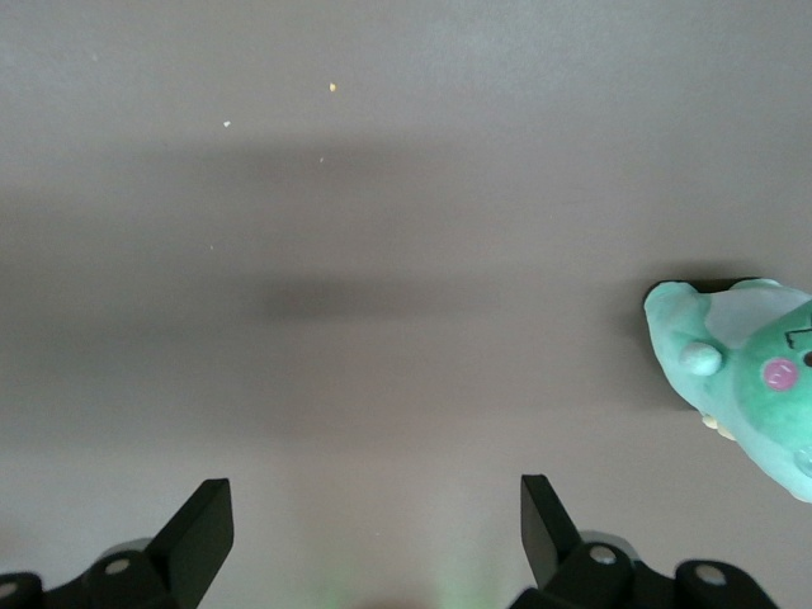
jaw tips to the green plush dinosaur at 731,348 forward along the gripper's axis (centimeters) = 13.3
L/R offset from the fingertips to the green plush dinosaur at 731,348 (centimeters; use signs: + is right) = +20.8
